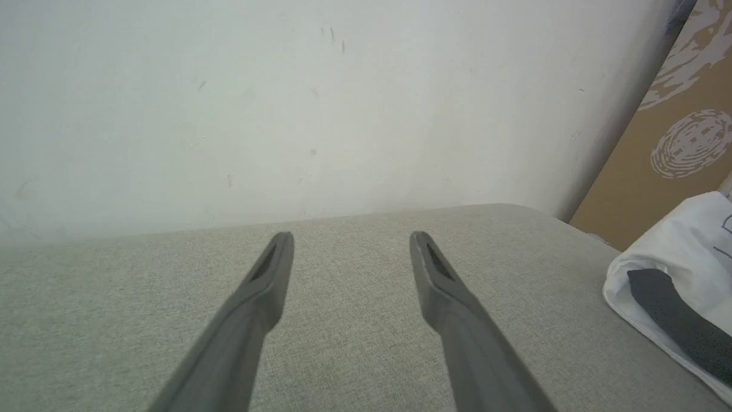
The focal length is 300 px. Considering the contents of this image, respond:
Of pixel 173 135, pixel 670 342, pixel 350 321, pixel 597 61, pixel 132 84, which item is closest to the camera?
pixel 350 321

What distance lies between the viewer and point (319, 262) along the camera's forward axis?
0.284m

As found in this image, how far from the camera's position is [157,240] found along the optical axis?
0.289 meters

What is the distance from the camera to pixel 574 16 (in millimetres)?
577

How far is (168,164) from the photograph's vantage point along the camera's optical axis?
1.229 feet

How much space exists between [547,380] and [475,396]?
7.99 inches

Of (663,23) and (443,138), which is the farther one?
(663,23)

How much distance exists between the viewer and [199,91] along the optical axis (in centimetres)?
35.0

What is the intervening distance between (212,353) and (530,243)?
1.417ft

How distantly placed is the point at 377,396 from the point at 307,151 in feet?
1.173

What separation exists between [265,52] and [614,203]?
997mm

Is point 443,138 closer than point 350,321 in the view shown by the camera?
No

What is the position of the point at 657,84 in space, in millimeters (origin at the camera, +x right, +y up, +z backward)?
(760, 317, -740)

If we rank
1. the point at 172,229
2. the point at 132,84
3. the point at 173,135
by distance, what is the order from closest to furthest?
the point at 132,84
the point at 173,135
the point at 172,229

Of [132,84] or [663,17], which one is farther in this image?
[663,17]

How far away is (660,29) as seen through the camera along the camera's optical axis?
2.435ft

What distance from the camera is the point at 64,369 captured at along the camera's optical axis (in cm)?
15.5

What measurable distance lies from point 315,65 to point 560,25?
51.6cm

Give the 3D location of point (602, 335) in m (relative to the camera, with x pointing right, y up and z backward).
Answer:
(0.212, -0.116, -0.265)

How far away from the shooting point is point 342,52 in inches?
16.01

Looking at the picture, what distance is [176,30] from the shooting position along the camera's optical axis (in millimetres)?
310

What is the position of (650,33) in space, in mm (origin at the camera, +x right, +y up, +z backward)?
(742, 449, -730)

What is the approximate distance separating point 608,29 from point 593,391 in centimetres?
78.8
